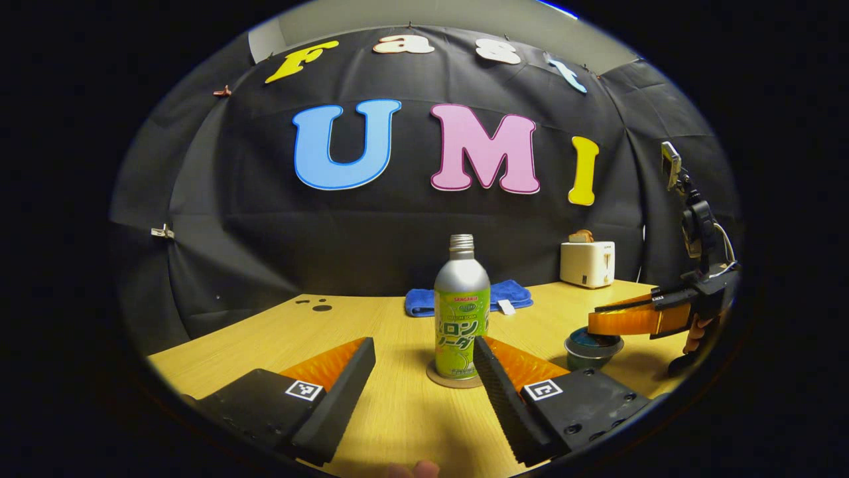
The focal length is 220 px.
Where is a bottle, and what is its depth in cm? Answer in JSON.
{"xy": [461, 286], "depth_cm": 17.9}
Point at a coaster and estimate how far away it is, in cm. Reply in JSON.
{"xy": [473, 382], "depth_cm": 17.2}
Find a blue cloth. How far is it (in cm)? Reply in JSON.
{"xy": [508, 291], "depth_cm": 47.3}
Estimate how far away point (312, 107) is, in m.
0.375
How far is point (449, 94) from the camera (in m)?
0.427
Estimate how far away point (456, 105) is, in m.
0.436
